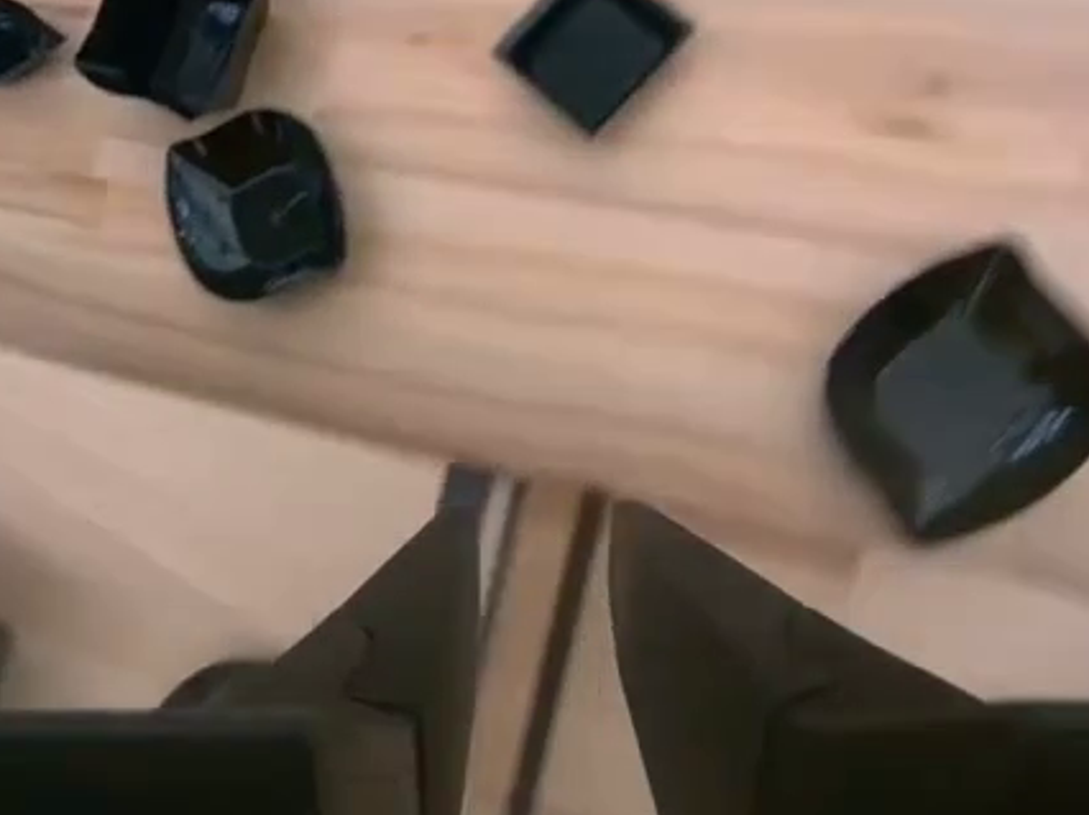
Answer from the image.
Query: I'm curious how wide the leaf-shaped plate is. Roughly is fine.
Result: ~88 mm
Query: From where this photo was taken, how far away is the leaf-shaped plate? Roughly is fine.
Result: ~293 mm
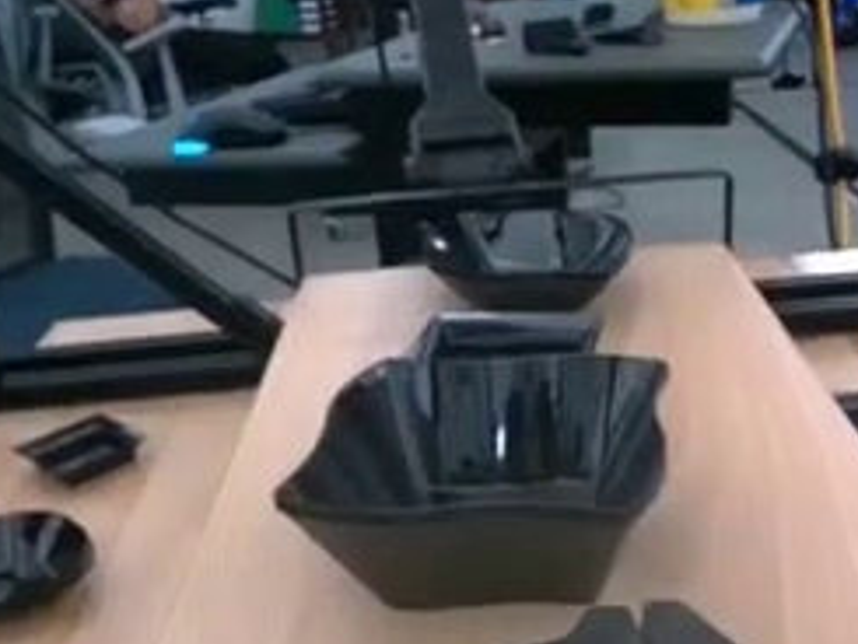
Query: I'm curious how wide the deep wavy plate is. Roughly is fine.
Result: ~87 mm
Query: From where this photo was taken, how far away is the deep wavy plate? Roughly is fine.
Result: ~293 mm
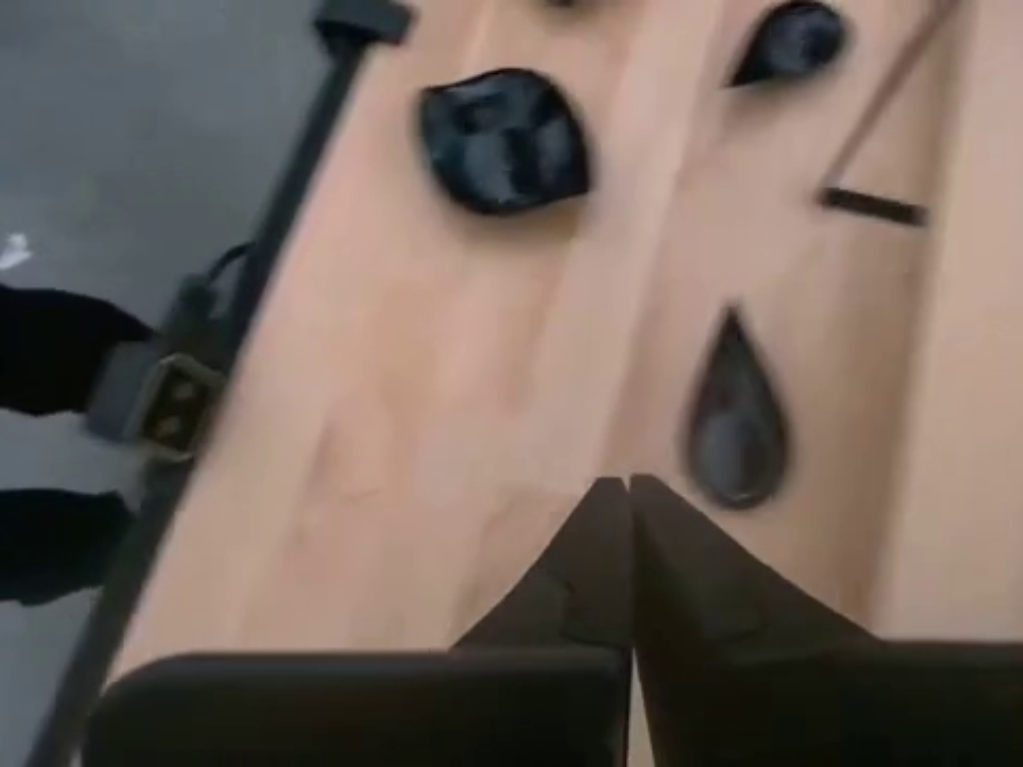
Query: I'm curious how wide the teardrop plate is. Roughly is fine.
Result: ~42 mm
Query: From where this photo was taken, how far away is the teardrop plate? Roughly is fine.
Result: ~327 mm
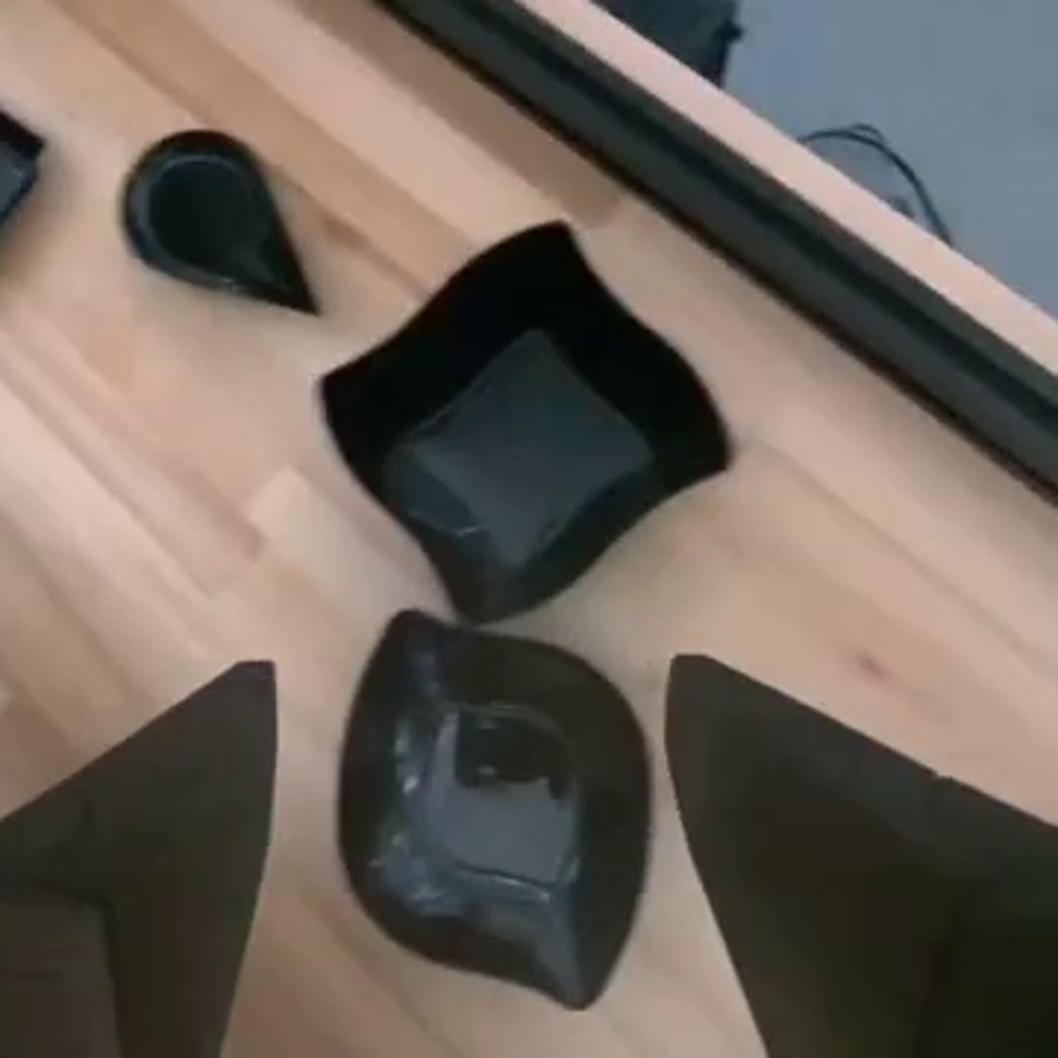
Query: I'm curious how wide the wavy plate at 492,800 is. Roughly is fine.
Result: ~84 mm
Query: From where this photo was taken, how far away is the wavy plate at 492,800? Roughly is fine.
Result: ~262 mm
